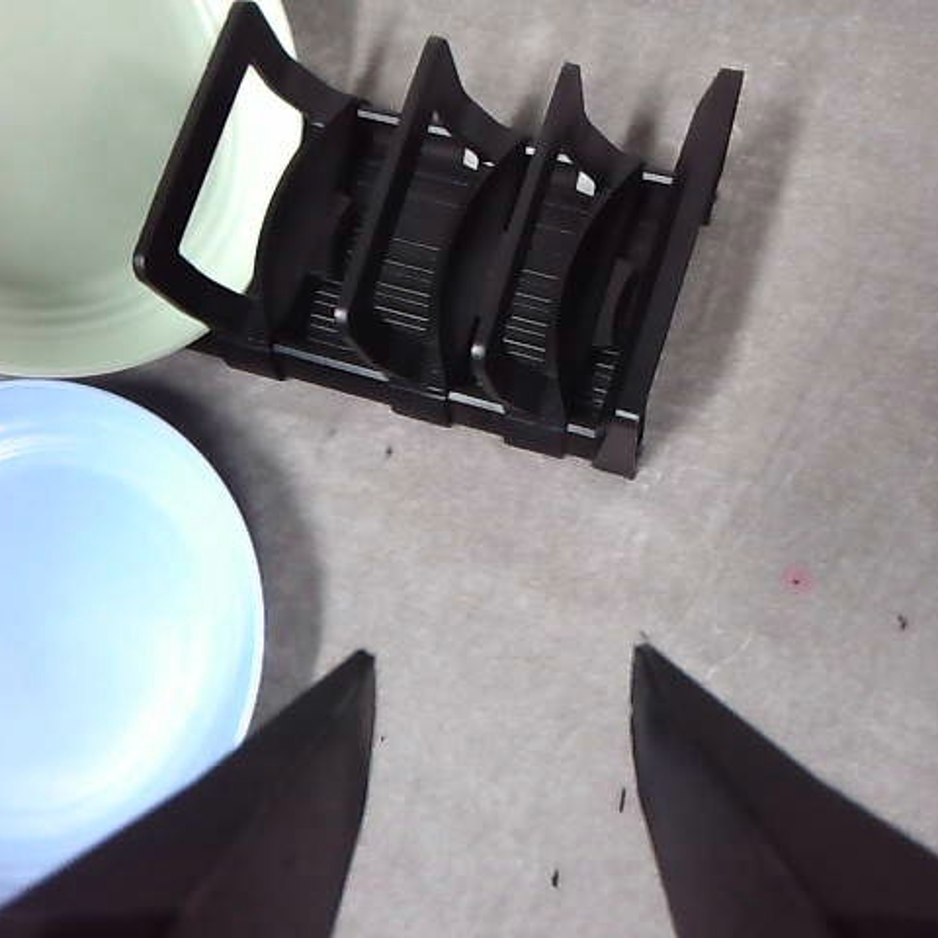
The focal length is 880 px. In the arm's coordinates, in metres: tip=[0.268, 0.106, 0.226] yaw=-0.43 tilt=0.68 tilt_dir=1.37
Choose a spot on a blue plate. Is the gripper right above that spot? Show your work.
Blue plate: pixel (59, 600)
Where the gripper would land: (597, 707)
Offset right in the image ≈ -0.204 m
Offset up in the image ≈ 0.039 m
Image right, in the arm's axes = (cos(yaw), sin(yaw)) = (cos(-0.43), sin(-0.43)) = (0.909, -0.417)
Image up, in the arm's axes = (-sin(yaw), cos(yaw)) = (0.417, 0.909)
Move = offset right · image right + offset up · image up = -0.204 · (0.909, -0.417) + 0.039 · (0.417, 0.909) = (-0.169, 0.121) m
New position = tip + move = (0.268, 0.106) + (-0.169, 0.121) = (0.099, 0.227) m
Distance to move = √((-0.169)² + 0.121²) = 0.208 m
Lined up (within 0.02 m)? 0.208 ≥ 0.02, so no
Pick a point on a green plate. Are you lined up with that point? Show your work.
Green plate: pixel (20, 118)
Where the gripper would land: (597, 707)
Offset right in the image ≈ -0.195 m
Offset up in the image ≈ 0.201 m
Image right, in the arm's axes = (cos(yaw), sin(yaw)) = (cos(-0.43), sin(-0.43)) = (0.909, -0.417)
Image up, in the arm's axes = (-sin(yaw), cos(yaw)) = (0.417, 0.909)
Move = offset right · image right + offset up · image up = -0.195 · (0.909, -0.417) + 0.201 · (0.417, 0.909) = (-0.093, 0.264) m
New position = tip + move = (0.268, 0.106) + (-0.093, 0.264) = (0.175, 0.370) m
Distance to move = √((-0.093)² + 0.264²) = 0.280 m
Lined up (within 0.02 m)? 0.280 ≥ 0.02, so no
